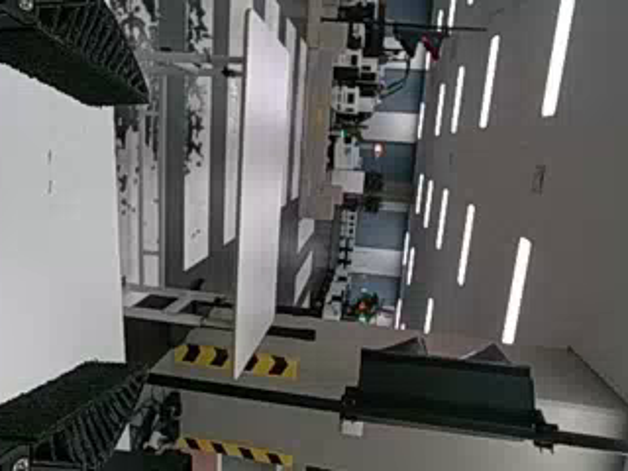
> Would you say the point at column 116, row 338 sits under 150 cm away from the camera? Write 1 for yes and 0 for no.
1
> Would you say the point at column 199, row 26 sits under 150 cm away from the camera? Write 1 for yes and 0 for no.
0
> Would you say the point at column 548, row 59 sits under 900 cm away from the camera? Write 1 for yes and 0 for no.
1
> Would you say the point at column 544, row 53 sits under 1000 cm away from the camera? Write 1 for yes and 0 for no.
1
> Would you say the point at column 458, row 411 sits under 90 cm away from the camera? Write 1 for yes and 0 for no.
0
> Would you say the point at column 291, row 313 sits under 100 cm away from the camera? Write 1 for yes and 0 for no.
0
